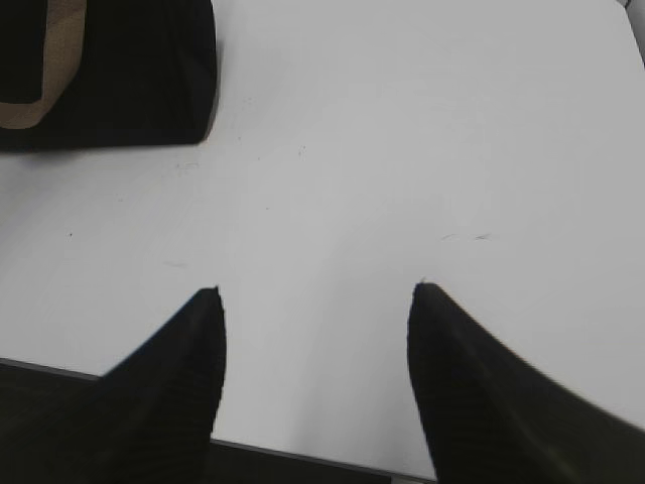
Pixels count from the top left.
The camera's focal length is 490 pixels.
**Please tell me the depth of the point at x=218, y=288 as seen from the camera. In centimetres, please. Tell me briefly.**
That's 36.8 centimetres.

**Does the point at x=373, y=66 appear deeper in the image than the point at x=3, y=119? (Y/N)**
Y.

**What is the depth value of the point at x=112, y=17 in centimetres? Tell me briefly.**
It's roughly 36.1 centimetres from the lens.

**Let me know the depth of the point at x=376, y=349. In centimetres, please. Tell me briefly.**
Somewhere near 34.6 centimetres.

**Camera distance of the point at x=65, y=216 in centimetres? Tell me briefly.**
About 40.0 centimetres.

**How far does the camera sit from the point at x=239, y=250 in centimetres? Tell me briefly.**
38.6 centimetres.

